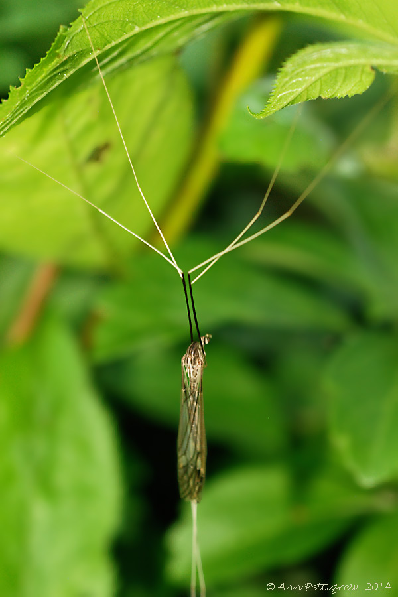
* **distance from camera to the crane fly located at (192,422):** 9.6 cm.
